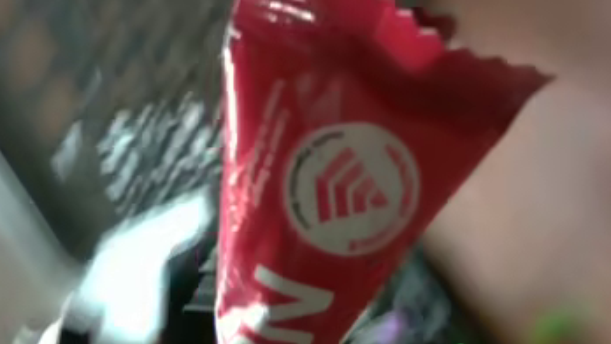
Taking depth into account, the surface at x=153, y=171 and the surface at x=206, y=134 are 42 millimeters apart.
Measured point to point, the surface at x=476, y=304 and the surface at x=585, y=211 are 171 millimeters apart.
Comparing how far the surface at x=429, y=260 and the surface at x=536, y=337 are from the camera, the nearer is the surface at x=536, y=337.
